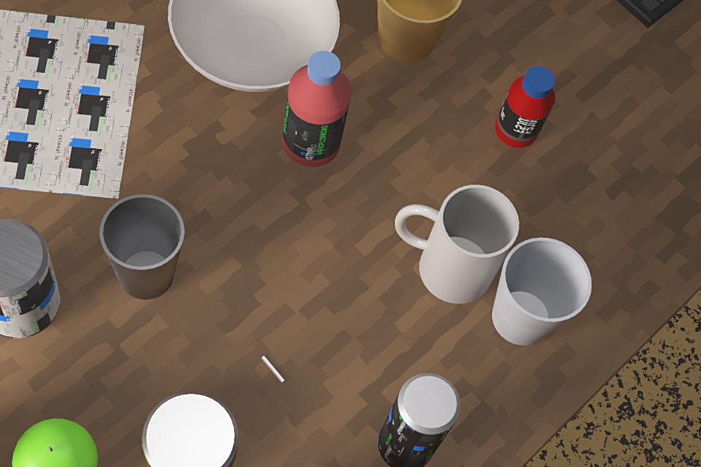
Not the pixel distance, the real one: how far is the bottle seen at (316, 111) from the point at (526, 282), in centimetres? about 26.7 cm
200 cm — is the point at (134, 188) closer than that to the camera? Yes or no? yes
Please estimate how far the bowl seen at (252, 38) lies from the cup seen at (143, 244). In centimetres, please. about 27.4 cm
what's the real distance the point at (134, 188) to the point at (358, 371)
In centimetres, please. about 29.1 cm
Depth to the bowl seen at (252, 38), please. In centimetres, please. about 127.9 cm
